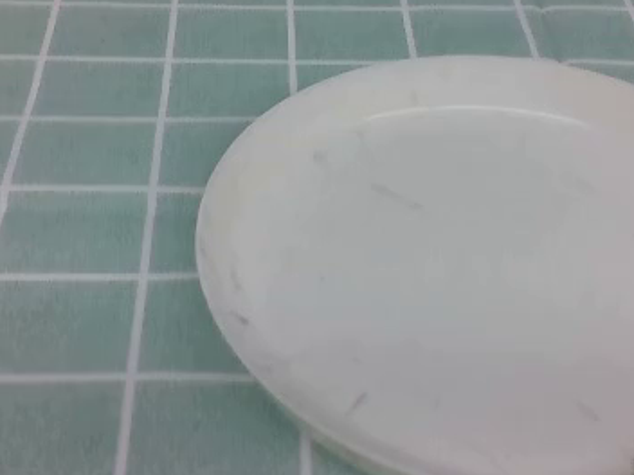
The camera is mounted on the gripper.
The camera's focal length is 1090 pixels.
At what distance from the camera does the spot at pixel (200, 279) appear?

about 33.0cm

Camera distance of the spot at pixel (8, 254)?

about 34.9cm

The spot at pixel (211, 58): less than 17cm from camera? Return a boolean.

false

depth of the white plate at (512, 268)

about 35.1cm

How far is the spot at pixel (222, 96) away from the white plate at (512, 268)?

about 13.5cm

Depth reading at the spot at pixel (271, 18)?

about 46.0cm

